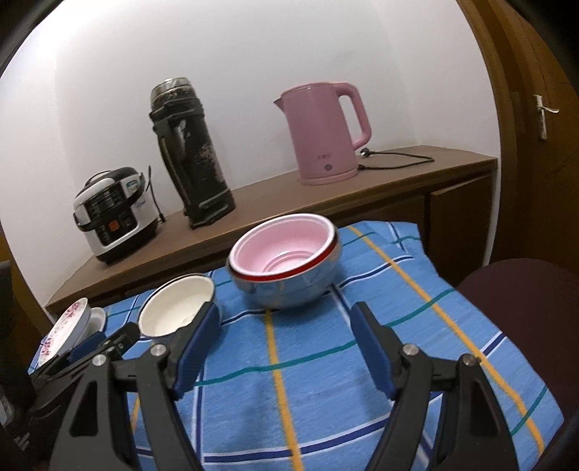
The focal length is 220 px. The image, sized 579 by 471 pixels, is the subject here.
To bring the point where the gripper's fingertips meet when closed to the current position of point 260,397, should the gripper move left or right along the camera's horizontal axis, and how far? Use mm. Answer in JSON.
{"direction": "left", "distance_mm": 19}

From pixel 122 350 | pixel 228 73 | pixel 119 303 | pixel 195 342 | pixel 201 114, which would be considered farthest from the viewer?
pixel 228 73

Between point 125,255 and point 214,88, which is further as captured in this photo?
point 214,88

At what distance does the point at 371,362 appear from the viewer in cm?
8.1

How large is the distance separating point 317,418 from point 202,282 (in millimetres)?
195

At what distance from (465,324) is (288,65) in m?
0.806

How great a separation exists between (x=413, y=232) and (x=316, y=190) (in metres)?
0.207

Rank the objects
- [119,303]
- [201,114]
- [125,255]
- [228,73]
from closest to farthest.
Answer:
[119,303] < [201,114] < [125,255] < [228,73]

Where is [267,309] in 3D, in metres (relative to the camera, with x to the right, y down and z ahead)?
(-0.017, 0.070, 0.245)

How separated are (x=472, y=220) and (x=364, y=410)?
60.2cm

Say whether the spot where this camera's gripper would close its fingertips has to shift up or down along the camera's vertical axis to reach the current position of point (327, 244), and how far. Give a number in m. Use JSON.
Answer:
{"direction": "up", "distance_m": 0.040}

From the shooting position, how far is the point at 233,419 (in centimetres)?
13.4

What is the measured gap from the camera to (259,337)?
0.209 m

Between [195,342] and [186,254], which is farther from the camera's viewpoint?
[186,254]

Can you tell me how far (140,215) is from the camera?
444 mm

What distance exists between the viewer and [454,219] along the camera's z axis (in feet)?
1.374

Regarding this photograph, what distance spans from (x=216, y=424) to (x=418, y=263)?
27.0cm

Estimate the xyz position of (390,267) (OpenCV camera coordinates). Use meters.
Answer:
(0.127, 0.023, 0.241)

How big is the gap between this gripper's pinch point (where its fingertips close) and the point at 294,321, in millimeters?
98

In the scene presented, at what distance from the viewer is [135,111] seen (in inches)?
21.01

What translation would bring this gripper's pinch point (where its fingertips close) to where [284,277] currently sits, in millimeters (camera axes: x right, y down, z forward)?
(0, -12, 59)

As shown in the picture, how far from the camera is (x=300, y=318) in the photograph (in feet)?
0.722

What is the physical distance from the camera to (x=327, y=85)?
0.383m

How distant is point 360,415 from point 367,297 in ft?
0.404

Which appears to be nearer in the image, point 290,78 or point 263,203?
point 263,203

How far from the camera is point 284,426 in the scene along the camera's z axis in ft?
0.402

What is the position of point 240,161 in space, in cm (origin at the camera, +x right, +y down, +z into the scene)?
(-13.8, -28.5, 68.6)
